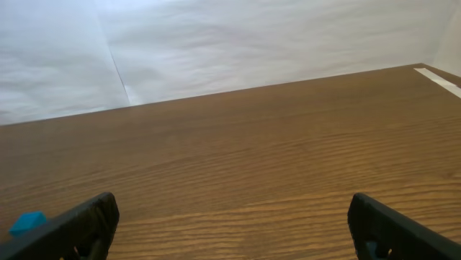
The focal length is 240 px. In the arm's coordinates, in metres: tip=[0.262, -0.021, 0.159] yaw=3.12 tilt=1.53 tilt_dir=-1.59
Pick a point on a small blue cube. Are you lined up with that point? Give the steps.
Small blue cube: at (31, 219)
Where the gripper would land if it went straight down: below the image
Error right in the image ≈ -0.280 m
Error up in the image ≈ 0.130 m
Image right, in the arm's axes = (cos(yaw), sin(yaw)) = (cos(3.12), sin(3.12)) = (-1.000, 0.022)
Image up, in the arm's axes = (-sin(yaw), cos(yaw)) = (-0.022, -1.000)
Move = error right · image right + error up · image up = -0.280 · (-1.000, 0.022) + 0.130 · (-0.022, -1.000) = (0.277, -0.136) m
New position = tip + move = (0.262, -0.021) + (0.277, -0.136) = (0.539, -0.157) m
Length of the move = √(0.277² + (-0.136)²) = 0.309 m
Lined up (within 0.02 m)? 0.309 ≥ 0.02, so no
